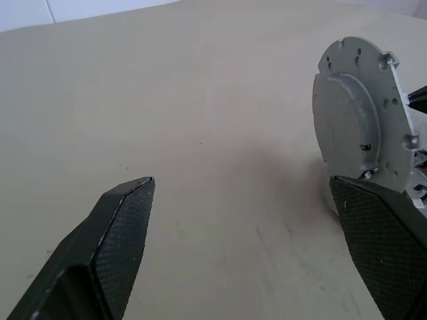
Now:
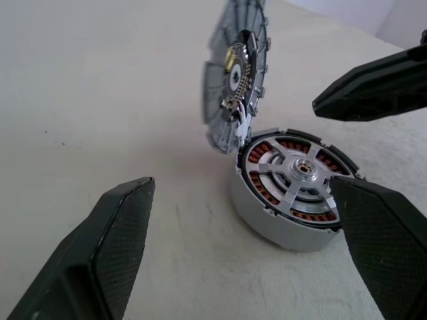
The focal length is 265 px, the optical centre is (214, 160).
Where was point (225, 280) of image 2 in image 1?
[318, 298]
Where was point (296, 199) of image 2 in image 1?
hidden
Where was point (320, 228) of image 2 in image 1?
hidden
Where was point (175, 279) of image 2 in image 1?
[271, 299]
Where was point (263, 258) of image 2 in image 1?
[350, 274]
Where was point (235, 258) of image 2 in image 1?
[323, 275]
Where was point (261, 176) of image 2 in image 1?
hidden
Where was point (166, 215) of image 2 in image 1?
[249, 237]
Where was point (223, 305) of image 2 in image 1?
out of view
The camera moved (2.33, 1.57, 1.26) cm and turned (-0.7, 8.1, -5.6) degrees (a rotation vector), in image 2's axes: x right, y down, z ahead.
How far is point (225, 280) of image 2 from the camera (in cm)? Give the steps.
Same point in image 1: (318, 298)
Lens distortion: small
Without the rotation = (318, 298) rotated by (0.7, -8.1, 5.6) degrees = (263, 296)
Disparity in x = 263 − 225 = 38 px
Pixels from centre = 263 − 214 = 49 px
Depth = (focal length × move right − pixels from centre × move ahead) ÷ disparity = (265 × 2.33 − 49 × 1.26) ÷ 38 = (617.45 − 61.74) ÷ 38 = 555.71 ÷ 38 = 14.6 cm
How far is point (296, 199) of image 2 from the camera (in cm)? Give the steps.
Same point in image 1: hidden, so can't triangulate
Estimated depth ≈ 16.4 cm
